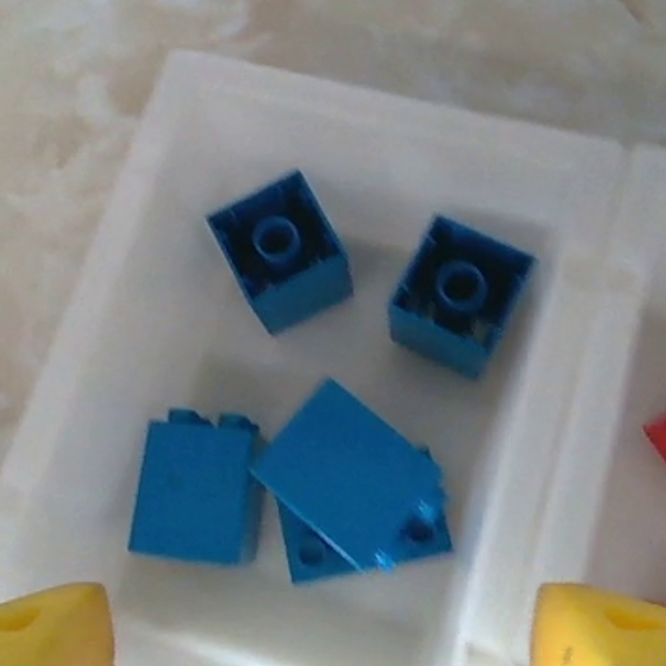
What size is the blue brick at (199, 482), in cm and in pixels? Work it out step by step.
Physical size: about 4.0 cm
Edge pixels: (190, 561), (207, 419)
Size in the image = sqrt((207 - 190)^2 + (561 - 419)^2) = 143 px
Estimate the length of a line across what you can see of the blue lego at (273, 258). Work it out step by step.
Physical size: about 3.1 cm
Edge pixels: (237, 278), (332, 228)
Size in the image = sqrt((332 - 237)^2 + (278 - 228)^2) = 107 px
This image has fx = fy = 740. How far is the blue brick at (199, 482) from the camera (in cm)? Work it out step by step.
Depth = focal length * physical size / size in the image = 740 * 4.0 / 143 = 20.7 cm
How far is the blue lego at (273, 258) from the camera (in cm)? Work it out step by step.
Depth = focal length * physical size / size in the image = 740 * 3.1 / 107 = 21.4 cm
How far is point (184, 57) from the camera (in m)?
0.196
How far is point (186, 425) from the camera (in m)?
0.216
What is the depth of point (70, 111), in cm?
28.9
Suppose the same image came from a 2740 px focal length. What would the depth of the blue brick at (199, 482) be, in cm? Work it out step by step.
Depth = focal length * physical size / size in the image = 2740 * 4.0 / 143 = 76.6 cm
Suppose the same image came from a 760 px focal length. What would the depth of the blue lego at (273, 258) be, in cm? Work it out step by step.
Depth = focal length * physical size / size in the image = 760 * 3.1 / 107 = 22.0 cm
